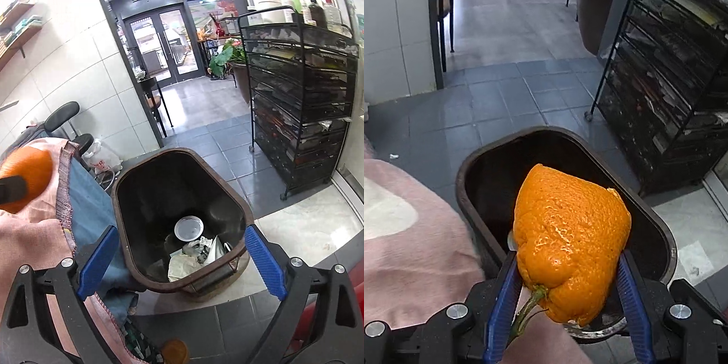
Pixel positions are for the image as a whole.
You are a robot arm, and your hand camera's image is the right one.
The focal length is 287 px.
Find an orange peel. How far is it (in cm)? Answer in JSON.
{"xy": [570, 241], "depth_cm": 10.4}
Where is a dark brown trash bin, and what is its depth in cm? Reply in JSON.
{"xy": [472, 172], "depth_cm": 38.1}
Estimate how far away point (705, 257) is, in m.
0.965
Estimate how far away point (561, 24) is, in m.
2.254
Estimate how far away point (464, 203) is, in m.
0.333
